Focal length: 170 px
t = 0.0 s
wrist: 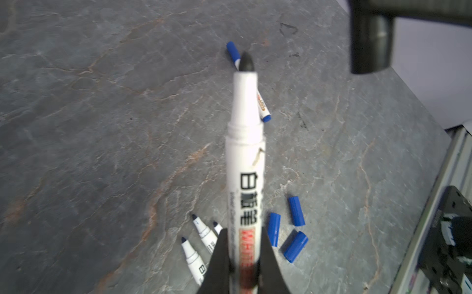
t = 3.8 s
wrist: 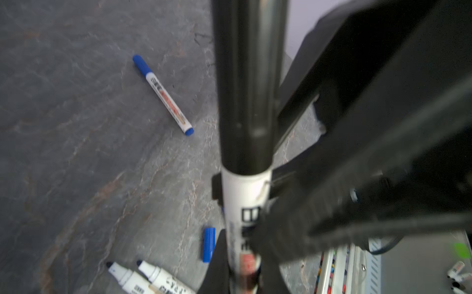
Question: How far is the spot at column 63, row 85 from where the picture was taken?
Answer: 19.8 cm.

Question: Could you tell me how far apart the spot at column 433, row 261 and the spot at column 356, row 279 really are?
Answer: 32.3 cm.

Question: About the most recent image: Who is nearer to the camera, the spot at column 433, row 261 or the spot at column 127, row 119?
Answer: The spot at column 127, row 119.

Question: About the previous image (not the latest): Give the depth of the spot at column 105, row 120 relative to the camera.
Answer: 19.2 cm.

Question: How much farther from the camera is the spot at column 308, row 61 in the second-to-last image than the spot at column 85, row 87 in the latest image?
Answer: 12.2 cm.

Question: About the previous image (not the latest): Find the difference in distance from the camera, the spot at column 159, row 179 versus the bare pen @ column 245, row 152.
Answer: 14.0 cm.

